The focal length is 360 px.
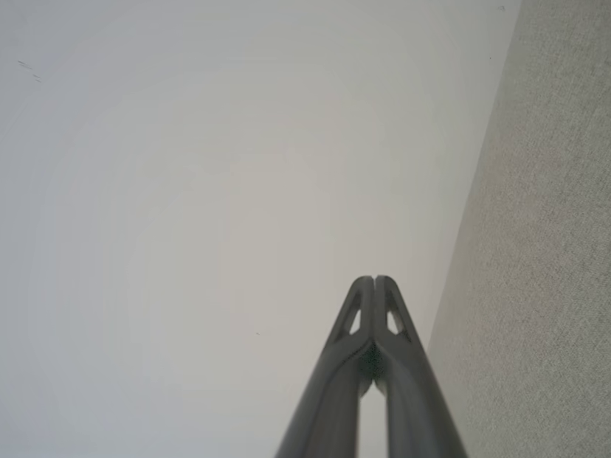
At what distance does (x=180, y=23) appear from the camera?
56.0 centimetres

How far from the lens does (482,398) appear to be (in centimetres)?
29.2

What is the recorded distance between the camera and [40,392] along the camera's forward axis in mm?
980

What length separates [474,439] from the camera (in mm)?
305

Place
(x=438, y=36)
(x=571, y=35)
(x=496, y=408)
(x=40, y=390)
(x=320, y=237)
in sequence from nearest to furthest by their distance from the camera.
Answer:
(x=571, y=35) → (x=496, y=408) → (x=438, y=36) → (x=320, y=237) → (x=40, y=390)

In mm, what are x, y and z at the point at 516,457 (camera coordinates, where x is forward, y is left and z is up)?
(233, -145, -160)

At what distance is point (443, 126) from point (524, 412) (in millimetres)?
458

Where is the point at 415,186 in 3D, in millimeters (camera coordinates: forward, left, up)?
(625, -193, 75)

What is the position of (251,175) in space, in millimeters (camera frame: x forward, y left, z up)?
(653, 90, 92)

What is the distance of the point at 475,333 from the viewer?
1.026ft

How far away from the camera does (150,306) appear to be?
2.658 ft

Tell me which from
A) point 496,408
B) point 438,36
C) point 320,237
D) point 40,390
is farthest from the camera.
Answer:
point 40,390

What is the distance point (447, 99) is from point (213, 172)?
0.41 meters

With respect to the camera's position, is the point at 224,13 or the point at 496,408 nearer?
the point at 496,408

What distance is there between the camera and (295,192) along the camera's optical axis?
0.66 m

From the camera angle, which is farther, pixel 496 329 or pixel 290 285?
pixel 290 285

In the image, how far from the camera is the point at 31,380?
3.157ft

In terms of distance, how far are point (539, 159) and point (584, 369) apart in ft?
0.44

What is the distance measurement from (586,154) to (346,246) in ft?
1.74

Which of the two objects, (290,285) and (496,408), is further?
(290,285)

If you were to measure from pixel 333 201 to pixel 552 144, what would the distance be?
46.0 centimetres

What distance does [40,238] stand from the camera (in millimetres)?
767

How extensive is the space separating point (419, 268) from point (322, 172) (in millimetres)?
271
